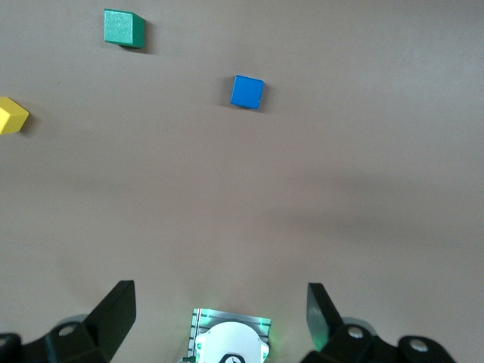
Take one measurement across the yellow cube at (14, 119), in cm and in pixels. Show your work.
Actual size: about 5.6 cm
Opposite edges: (14, 102), (14, 131)
Size in the image = 131 - 102 = 29 px
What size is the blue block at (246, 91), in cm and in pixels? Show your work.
Actual size: about 4.9 cm
Opposite edges: (244, 107), (249, 78)
Size in the image = sqrt((249 - 244)^2 + (107 - 78)^2) = 29 px
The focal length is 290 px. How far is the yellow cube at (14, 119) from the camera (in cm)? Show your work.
Depth = focal length * actual size / size in the image = 290 * 5.6 / 29 = 56.0 cm
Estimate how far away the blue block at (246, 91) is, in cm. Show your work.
Depth = focal length * actual size / size in the image = 290 * 4.9 / 29 = 49.0 cm
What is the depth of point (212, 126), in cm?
57.5
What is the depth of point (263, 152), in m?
0.589
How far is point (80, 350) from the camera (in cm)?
9.6
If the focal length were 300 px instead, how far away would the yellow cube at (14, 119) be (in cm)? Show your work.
Depth = focal length * actual size / size in the image = 300 * 5.6 / 29 = 57.9 cm
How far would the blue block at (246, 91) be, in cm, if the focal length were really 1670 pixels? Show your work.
Depth = focal length * actual size / size in the image = 1670 * 4.9 / 29 = 282.2 cm
